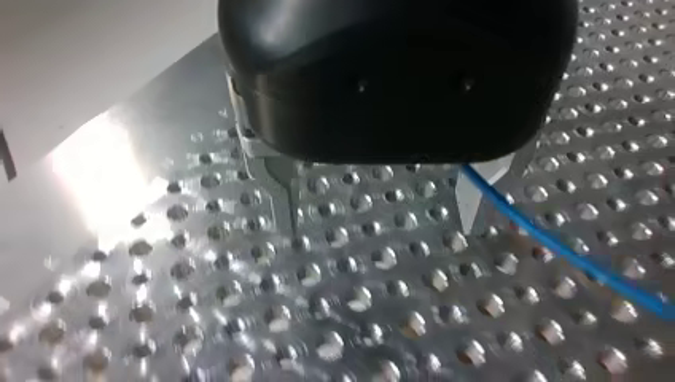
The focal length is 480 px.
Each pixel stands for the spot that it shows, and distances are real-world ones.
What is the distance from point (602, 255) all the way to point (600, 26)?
173 millimetres

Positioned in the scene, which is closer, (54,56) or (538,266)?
(538,266)

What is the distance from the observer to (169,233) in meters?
0.185

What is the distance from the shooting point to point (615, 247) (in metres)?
0.183

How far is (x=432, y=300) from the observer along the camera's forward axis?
0.167 metres

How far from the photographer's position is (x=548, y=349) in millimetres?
157

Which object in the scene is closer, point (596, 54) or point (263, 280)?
point (263, 280)

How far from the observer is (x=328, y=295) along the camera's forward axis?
0.553ft

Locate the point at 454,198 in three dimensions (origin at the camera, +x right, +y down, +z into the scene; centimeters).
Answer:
(4.6, -0.3, 19.8)

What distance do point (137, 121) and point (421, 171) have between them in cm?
13.3

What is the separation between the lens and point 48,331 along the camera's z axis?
158 millimetres

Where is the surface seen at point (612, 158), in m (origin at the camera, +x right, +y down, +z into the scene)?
(0.118, -0.021, 0.213)

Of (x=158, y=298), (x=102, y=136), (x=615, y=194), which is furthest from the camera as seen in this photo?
(x=102, y=136)

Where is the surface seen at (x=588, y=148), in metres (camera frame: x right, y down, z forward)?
(0.110, -0.026, 0.217)

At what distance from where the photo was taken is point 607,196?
7.83 inches

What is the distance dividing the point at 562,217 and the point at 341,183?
0.292 feet

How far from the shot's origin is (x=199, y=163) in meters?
0.210

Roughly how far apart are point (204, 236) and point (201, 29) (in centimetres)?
15.3

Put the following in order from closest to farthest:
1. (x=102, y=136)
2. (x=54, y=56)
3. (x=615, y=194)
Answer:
1. (x=615, y=194)
2. (x=102, y=136)
3. (x=54, y=56)

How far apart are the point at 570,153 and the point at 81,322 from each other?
8.07 inches

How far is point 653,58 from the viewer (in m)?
0.266

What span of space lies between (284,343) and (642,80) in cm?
23.0

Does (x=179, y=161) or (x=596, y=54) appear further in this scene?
(x=596, y=54)
